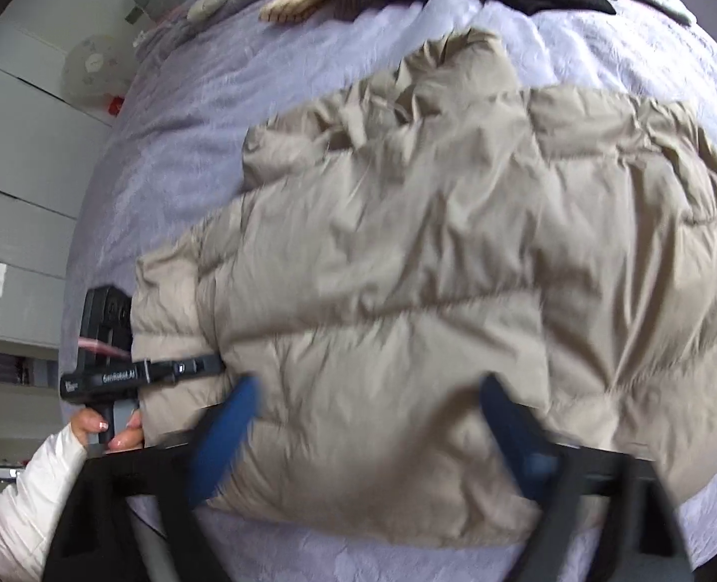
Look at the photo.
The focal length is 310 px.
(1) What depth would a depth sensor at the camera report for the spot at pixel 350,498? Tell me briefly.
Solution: The estimated depth of the spot at pixel 350,498 from the camera is 14.3 cm.
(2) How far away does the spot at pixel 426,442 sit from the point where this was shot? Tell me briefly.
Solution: In camera coordinates, the spot at pixel 426,442 has a depth of 13.4 cm.
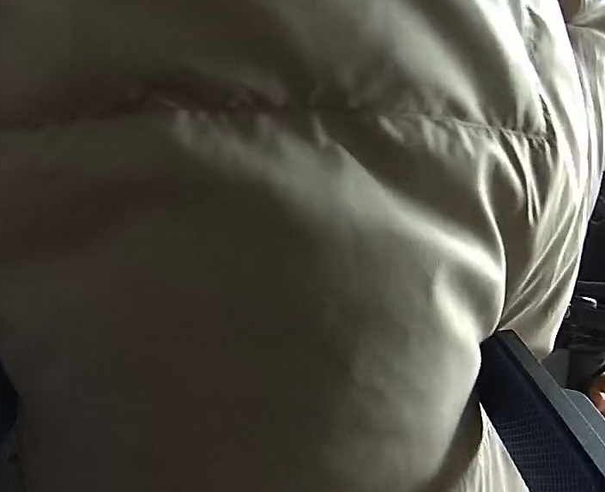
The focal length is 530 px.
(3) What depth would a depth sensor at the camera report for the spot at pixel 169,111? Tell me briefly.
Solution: The estimated depth of the spot at pixel 169,111 from the camera is 6.6 cm.
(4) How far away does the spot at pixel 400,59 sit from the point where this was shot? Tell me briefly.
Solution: In camera coordinates, the spot at pixel 400,59 has a depth of 7.4 cm.
